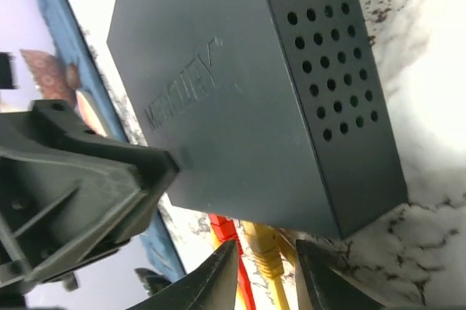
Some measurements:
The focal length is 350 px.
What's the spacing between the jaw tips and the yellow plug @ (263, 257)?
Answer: I'd put it at 0.5 cm.
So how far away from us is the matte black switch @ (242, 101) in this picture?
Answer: 9.2 cm or so.
